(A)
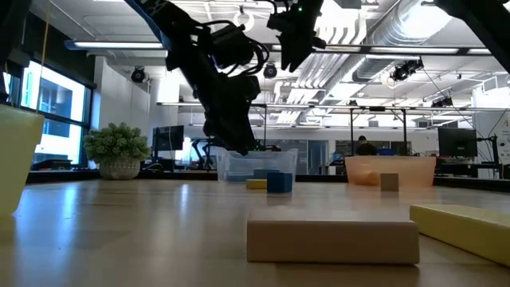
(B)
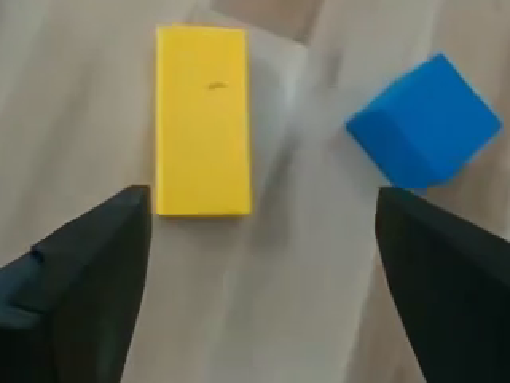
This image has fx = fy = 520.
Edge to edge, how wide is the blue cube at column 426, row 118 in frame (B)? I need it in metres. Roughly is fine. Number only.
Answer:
0.04
